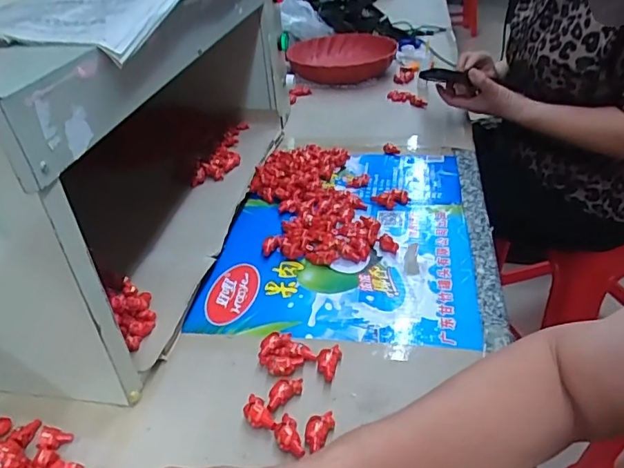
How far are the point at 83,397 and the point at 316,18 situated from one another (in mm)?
1033

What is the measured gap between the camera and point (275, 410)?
1.352 feet

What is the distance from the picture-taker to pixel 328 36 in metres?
1.211

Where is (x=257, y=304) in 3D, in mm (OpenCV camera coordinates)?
(-57, 73, 527)

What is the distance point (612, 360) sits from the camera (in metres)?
0.308

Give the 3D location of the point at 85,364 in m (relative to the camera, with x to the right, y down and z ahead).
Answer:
(-0.189, 0.109, 0.419)

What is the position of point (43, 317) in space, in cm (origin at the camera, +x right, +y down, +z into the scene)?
(-20.8, 6.5, 39.0)

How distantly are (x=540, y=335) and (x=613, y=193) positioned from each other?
0.623 metres

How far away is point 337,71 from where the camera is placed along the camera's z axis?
104.0 centimetres

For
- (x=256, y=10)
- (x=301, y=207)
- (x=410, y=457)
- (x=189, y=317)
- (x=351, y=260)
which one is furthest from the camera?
(x=256, y=10)

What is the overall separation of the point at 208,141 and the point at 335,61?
49.2 cm

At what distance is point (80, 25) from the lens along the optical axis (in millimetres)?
397

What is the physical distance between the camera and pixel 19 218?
1.091 feet

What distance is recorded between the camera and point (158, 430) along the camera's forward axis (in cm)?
41.2

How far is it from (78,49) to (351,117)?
69.9 centimetres

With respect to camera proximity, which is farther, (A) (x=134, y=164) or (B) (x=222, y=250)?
(A) (x=134, y=164)

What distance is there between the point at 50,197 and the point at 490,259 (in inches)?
18.08

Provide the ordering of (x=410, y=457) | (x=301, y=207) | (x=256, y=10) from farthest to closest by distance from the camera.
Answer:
(x=256, y=10), (x=301, y=207), (x=410, y=457)

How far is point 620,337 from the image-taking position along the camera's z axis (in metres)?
0.309

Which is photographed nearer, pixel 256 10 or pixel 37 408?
pixel 37 408

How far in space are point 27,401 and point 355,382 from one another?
0.297m

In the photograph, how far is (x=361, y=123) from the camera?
1.033 metres

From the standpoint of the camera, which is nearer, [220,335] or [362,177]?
[220,335]
